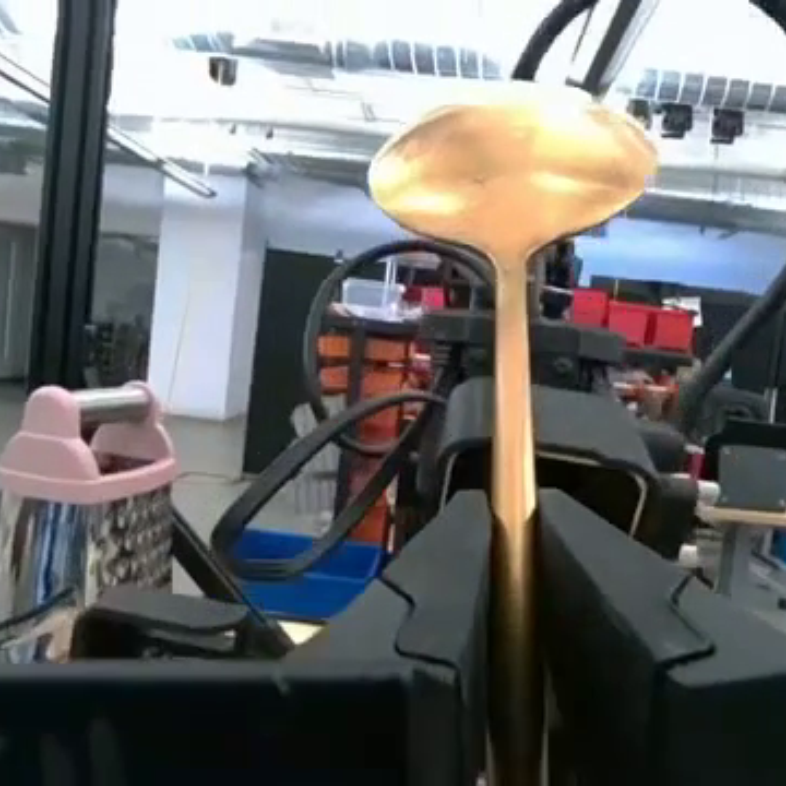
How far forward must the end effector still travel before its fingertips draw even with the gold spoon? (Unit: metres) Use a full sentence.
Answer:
Moving straight along its axis, the tool tip reaches the level of the gold spoon after 0.029 m.
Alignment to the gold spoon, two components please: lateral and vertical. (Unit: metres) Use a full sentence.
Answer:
To line the gripper up with the gold spoon, it should move 0.002 m right and 0.049 m up.
